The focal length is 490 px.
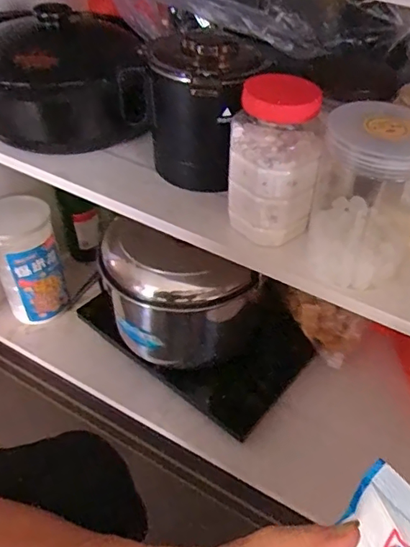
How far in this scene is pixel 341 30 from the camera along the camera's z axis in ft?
1.832

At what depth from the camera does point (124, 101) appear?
0.558 metres

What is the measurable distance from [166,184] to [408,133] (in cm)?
30.3

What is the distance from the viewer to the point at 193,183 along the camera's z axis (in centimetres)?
58.1

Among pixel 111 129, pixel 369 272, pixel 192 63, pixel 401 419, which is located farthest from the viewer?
pixel 401 419

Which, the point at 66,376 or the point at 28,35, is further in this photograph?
the point at 66,376

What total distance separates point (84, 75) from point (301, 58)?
25.0 centimetres

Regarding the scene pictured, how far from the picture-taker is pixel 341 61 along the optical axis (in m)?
0.570

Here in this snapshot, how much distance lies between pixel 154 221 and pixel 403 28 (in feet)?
1.181

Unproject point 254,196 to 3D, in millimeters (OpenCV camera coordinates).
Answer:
(49, -74, 468)

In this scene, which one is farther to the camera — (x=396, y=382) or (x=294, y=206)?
(x=396, y=382)

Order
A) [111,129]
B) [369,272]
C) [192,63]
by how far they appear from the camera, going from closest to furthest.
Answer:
[369,272] → [192,63] → [111,129]

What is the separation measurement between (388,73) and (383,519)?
1.624 feet

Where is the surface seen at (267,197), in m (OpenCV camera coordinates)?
(0.060, -0.073, 0.463)

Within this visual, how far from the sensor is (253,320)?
2.562 feet

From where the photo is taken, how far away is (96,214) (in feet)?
3.108

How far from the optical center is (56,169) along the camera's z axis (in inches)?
24.35

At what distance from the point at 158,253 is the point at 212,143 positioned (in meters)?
0.200

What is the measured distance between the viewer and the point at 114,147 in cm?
64.5

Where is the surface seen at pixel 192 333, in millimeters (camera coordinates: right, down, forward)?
(-17, 90, 765)

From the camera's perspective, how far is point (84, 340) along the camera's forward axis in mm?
863

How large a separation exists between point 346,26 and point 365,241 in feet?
0.934
